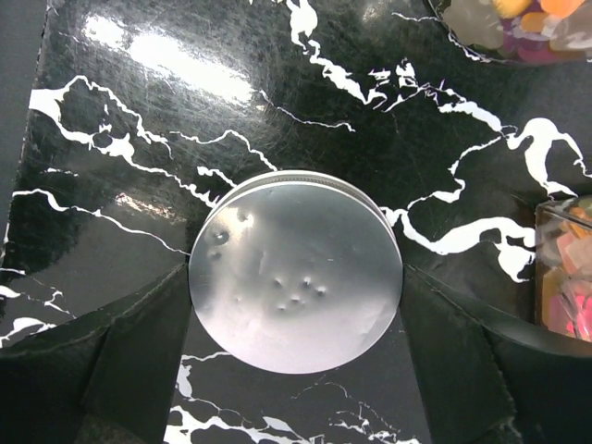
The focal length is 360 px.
Q1. For the silver lid, is its width over 4 inches?
(A) Yes (B) No
A1. (B) No

Q2. Distance from camera: which is greater, the silver lid or the jar at (527, 31)?
(A) the silver lid (B) the jar
A2. (A) the silver lid

